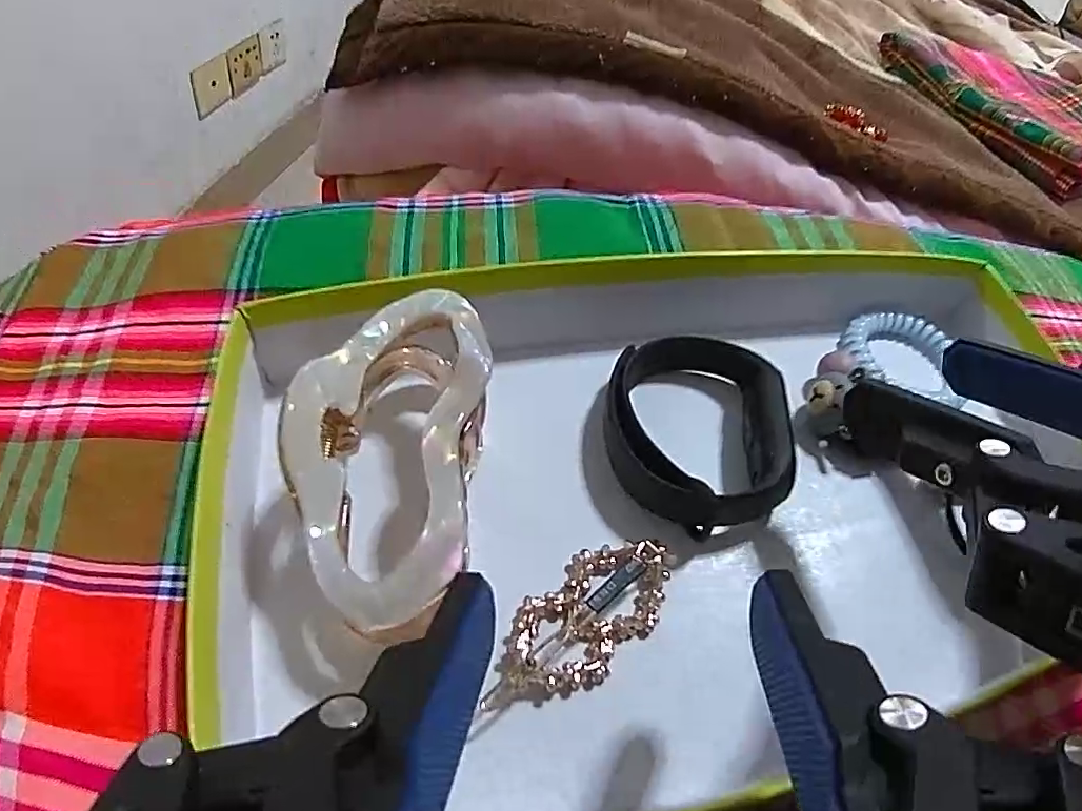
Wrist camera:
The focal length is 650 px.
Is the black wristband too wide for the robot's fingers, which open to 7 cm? no
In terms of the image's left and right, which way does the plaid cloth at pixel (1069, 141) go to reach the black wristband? left
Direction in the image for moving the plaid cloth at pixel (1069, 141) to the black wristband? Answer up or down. down
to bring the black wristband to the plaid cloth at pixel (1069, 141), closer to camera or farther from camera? farther
